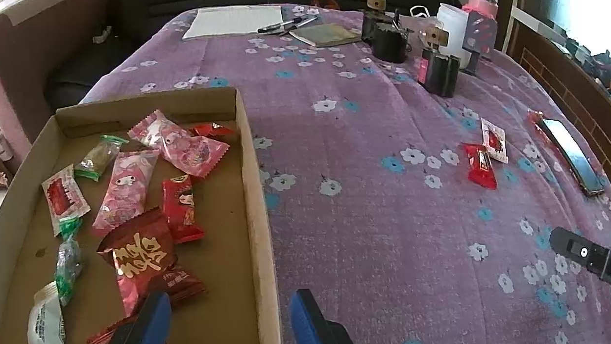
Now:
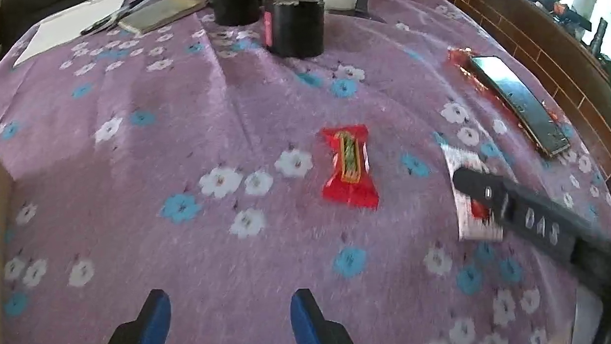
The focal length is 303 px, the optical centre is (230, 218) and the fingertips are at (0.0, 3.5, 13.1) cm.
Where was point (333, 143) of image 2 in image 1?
[470, 151]
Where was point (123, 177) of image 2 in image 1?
[349, 138]
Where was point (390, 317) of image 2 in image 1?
[506, 247]
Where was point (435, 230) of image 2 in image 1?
[523, 211]
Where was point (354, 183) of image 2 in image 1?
[485, 171]
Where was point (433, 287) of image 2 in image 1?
[525, 239]
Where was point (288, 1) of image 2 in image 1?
[441, 56]
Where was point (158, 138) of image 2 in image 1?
[366, 121]
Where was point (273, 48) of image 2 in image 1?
[425, 85]
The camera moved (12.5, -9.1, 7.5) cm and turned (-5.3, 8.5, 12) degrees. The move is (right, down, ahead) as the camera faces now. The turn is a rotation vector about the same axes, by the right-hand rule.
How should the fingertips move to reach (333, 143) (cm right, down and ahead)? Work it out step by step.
Match in image 1: (470, 151)
Lens distortion: too large to triangulate
Estimated depth ≈ 18.6 cm
Right of the camera ≈ 6.8 cm
Down from the camera ≈ -4.9 cm
Offset = (right, down, depth) - fingertips = (6.8, -4.9, 18.6) - (0.0, 3.5, 13.1) = (6.8, -8.4, 5.5) cm
Would the fingertips close on that exact spot? no
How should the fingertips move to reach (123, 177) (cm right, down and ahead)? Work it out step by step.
Match in image 1: (349, 138)
Lens distortion: too large to triangulate
Estimated depth ≈ 19.6 cm
Right of the camera ≈ -7.2 cm
Down from the camera ≈ -2.7 cm
Offset = (right, down, depth) - fingertips = (-7.2, -2.7, 19.6) - (0.0, 3.5, 13.1) = (-7.2, -6.2, 6.5) cm
Would the fingertips close on that exact spot? no
